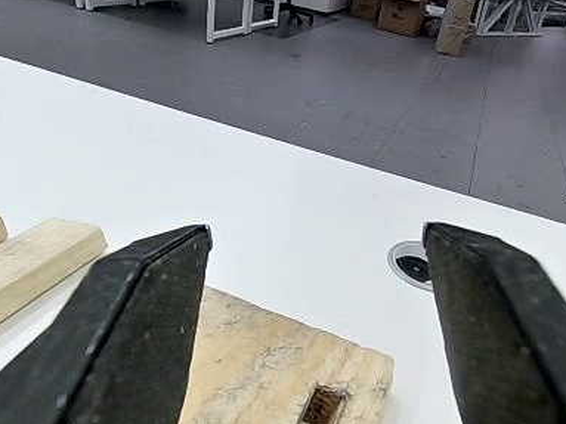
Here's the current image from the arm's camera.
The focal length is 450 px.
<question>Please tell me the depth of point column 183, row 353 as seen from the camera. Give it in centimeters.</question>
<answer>8.7 centimeters</answer>
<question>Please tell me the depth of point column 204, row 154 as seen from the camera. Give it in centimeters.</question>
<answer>44.1 centimeters</answer>
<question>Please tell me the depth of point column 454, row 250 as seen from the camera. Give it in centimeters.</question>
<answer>8.2 centimeters</answer>
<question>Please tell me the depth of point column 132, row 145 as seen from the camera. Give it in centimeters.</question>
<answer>44.0 centimeters</answer>
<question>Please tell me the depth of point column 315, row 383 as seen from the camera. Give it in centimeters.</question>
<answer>20.6 centimeters</answer>
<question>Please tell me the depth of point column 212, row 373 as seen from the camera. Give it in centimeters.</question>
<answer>20.7 centimeters</answer>
